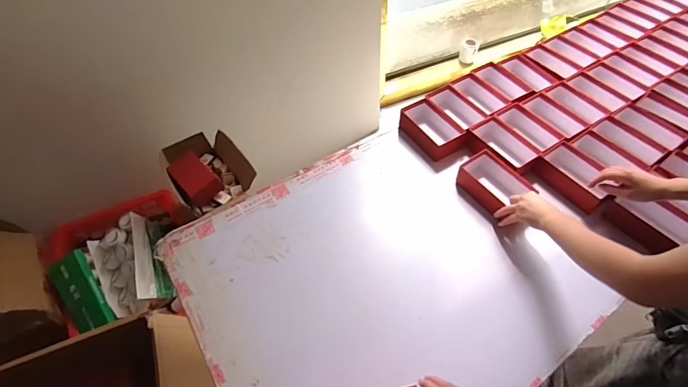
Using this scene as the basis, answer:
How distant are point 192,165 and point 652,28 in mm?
1558

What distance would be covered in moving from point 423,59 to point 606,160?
1.602m

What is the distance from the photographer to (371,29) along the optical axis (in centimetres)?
155.9

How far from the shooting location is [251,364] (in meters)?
0.645

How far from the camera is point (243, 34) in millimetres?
1280

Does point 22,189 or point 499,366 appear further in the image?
point 22,189

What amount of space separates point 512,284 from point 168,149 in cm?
103.8

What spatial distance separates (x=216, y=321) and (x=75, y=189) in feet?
4.218

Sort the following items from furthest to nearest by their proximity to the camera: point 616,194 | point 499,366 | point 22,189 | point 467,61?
point 467,61
point 22,189
point 616,194
point 499,366

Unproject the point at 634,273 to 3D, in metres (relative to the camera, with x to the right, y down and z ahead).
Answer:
(0.381, 0.105, 0.457)

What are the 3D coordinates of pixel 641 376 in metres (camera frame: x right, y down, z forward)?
(0.514, 0.317, 0.603)

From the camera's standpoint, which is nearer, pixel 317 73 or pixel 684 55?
pixel 684 55

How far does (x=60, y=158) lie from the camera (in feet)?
5.034

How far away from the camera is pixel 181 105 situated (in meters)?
1.320

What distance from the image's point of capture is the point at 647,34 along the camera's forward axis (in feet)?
3.654

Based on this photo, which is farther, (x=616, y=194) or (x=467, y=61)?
(x=467, y=61)

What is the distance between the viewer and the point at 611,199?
0.741 meters

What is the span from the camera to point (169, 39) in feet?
3.795

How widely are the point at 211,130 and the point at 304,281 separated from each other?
886mm

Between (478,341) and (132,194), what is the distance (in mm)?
1695

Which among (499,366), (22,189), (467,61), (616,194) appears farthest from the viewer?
(467,61)

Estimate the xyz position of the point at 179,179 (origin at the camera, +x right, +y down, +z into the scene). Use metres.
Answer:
(-0.474, -0.042, 1.115)

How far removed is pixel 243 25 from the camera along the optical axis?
126.2cm
